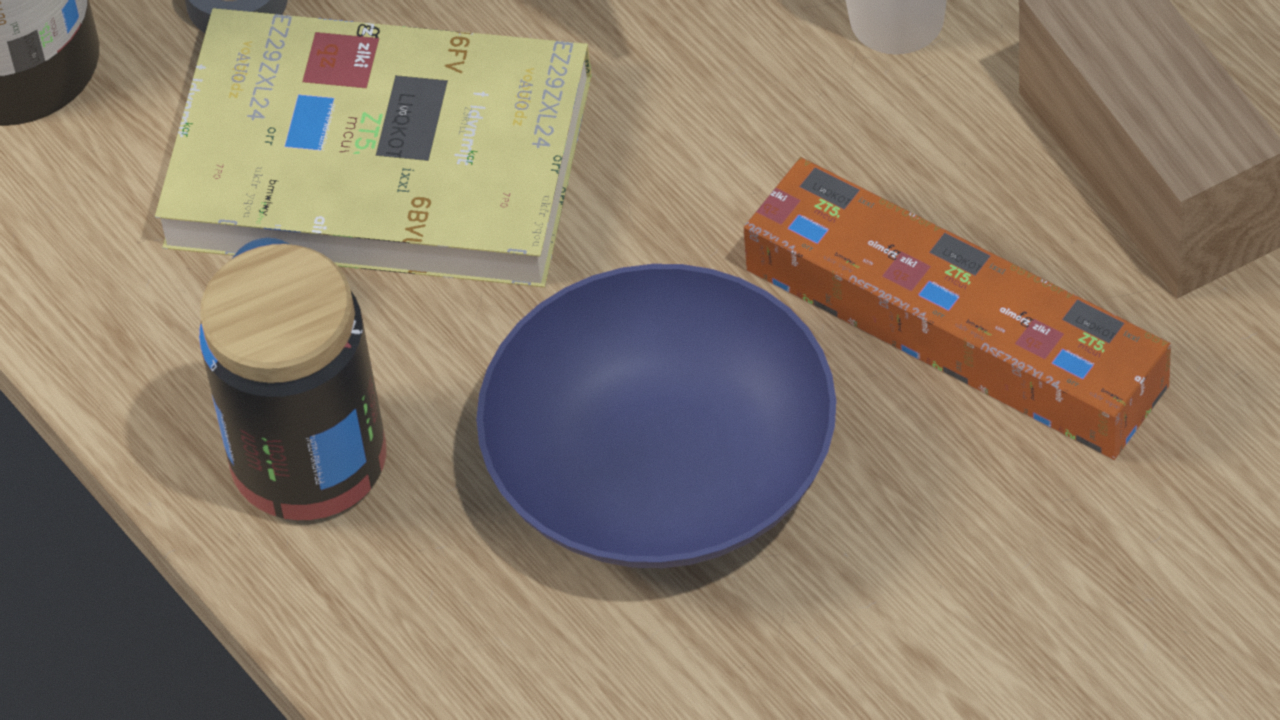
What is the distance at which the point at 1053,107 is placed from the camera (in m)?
2.373

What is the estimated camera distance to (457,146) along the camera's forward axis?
93.69 inches

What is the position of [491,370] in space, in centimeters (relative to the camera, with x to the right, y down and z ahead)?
(-6.9, 0.5, 228.4)

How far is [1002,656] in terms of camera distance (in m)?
2.228

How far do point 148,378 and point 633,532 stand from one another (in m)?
0.252

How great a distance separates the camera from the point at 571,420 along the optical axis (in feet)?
7.578

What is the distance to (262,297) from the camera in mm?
2210

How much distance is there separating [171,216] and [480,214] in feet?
0.489

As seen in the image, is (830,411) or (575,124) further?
(575,124)

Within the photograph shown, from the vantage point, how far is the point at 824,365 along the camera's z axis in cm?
227.4

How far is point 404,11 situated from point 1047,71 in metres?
0.332

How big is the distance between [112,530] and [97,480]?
774 millimetres

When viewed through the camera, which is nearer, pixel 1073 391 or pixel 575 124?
pixel 1073 391

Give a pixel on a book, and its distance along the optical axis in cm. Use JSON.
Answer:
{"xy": [377, 145], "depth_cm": 238.3}

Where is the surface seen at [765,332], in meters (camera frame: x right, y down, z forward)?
(0.059, -0.013, 2.306)

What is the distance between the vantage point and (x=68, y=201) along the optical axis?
240.9cm

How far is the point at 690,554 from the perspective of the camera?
2.220 m

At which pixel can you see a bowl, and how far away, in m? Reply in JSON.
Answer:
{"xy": [656, 415], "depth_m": 2.310}
